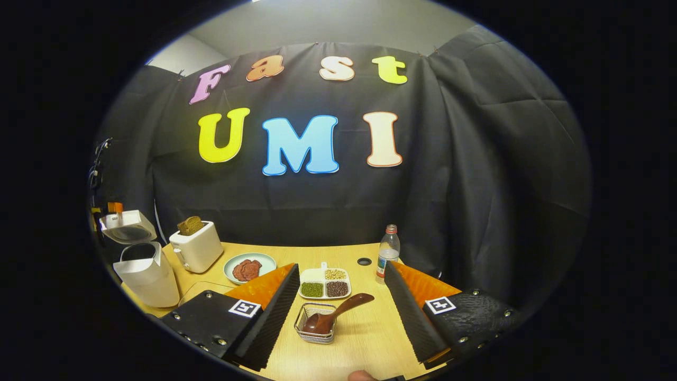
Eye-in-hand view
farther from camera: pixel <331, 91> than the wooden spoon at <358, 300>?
Yes
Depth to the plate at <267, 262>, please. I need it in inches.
21.5 in
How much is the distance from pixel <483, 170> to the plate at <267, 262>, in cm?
96.5 cm
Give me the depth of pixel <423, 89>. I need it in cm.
68.6 cm
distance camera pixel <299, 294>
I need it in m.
0.393 m
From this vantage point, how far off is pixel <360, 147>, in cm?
73.2 cm
